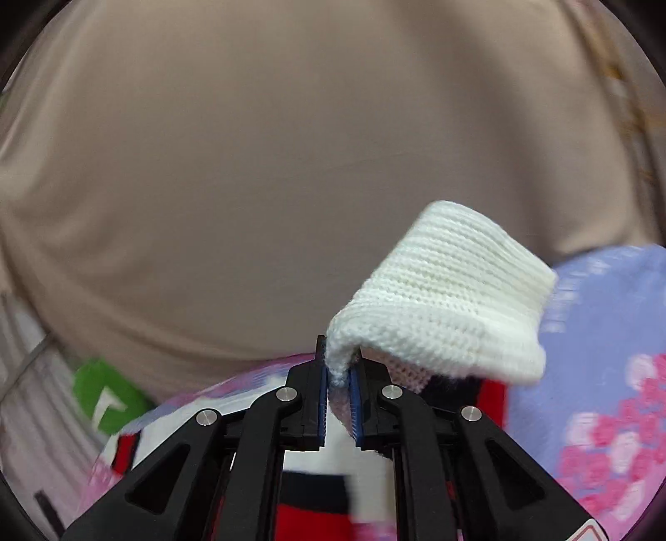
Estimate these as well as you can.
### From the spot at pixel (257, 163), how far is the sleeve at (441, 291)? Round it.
Around 19cm.

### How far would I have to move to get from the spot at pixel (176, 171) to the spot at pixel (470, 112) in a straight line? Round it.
It comes to 29cm.

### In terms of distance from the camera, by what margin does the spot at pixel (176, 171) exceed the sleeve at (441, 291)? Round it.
Estimated 10cm.

